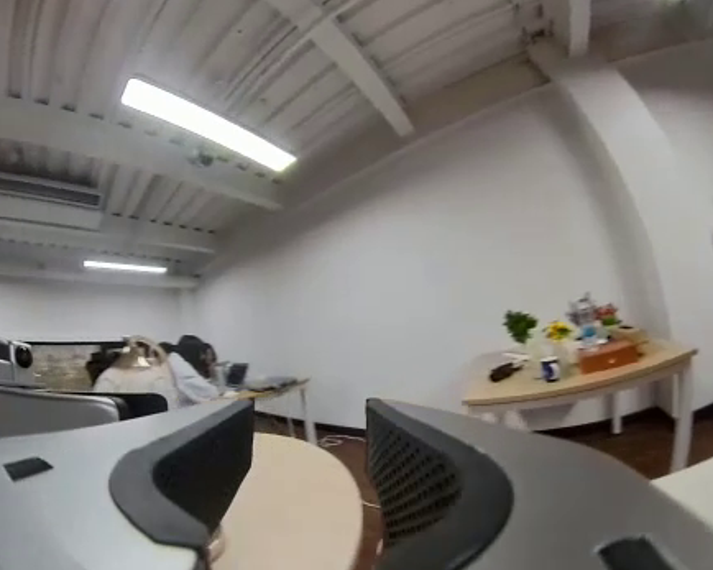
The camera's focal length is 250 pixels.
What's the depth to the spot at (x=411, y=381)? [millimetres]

Estimated at 2175 mm.

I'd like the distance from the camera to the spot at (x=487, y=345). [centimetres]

Around 188.5 cm.

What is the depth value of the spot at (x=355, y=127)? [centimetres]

I'd estimate 227.4 cm.

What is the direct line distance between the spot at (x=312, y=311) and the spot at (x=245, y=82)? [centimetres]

Looks like 229.3 cm.

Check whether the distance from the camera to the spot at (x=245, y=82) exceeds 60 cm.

yes

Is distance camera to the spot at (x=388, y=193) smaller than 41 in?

no

